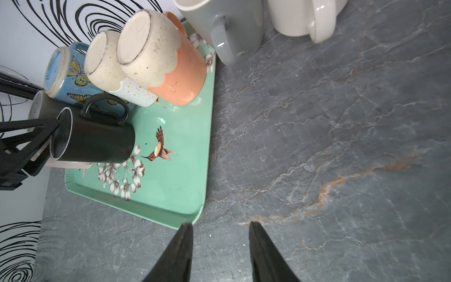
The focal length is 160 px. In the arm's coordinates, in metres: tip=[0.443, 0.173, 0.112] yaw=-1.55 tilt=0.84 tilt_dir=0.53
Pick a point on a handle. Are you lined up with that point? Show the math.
Handle: at (102, 96)
Spot straight below the gripper: (263, 208)
Gap right in the picture ≈ -0.235 m
Gap up in the picture ≈ 0.153 m
Picture right, in the arm's axes = (cos(yaw), sin(yaw)) = (cos(-1.55), sin(-1.55)) = (0.021, -1.000)
Picture up, in the arm's axes = (-sin(yaw), cos(yaw)) = (1.000, 0.021)
Move = gap right · picture right + gap up · picture up = -0.235 · (0.021, -1.000) + 0.153 · (1.000, 0.021) = (0.148, 0.238) m
New position = tip + move = (0.443, 0.173) + (0.148, 0.238) = (0.591, 0.411) m
Length of the move = √(0.148² + 0.238²) = 0.280 m
Lined up (within 0.02 m)? 0.280 ≥ 0.02, so no
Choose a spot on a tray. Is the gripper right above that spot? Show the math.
Tray: at (168, 200)
Spot straight below the gripper: (263, 208)
Gap right in the picture ≈ -0.148 m
Gap up in the picture ≈ 0.001 m
Picture right, in the arm's axes = (cos(yaw), sin(yaw)) = (cos(-1.55), sin(-1.55)) = (0.021, -1.000)
Picture up, in the arm's axes = (-sin(yaw), cos(yaw)) = (1.000, 0.021)
Move = gap right · picture right + gap up · picture up = -0.148 · (0.021, -1.000) + 0.001 · (1.000, 0.021) = (-0.002, 0.148) m
New position = tip + move = (0.443, 0.173) + (-0.002, 0.148) = (0.441, 0.321) m
Length of the move = √((-0.002)² + 0.148²) = 0.148 m
Lined up (within 0.02 m)? 0.148 ≥ 0.02, so no
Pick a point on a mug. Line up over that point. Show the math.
Mug: at (162, 62)
Spot straight below the gripper: (263, 208)
Gap right in the picture ≈ -0.087 m
Gap up in the picture ≈ 0.153 m
Picture right, in the arm's axes = (cos(yaw), sin(yaw)) = (cos(-1.55), sin(-1.55)) = (0.021, -1.000)
Picture up, in the arm's axes = (-sin(yaw), cos(yaw)) = (1.000, 0.021)
Move = gap right · picture right + gap up · picture up = -0.087 · (0.021, -1.000) + 0.153 · (1.000, 0.021) = (0.151, 0.090) m
New position = tip + move = (0.443, 0.173) + (0.151, 0.090) = (0.594, 0.263) m
Length of the move = √(0.151² + 0.090²) = 0.176 m
Lined up to begin with (within 0.02 m)? 0.176 ≥ 0.02, so no
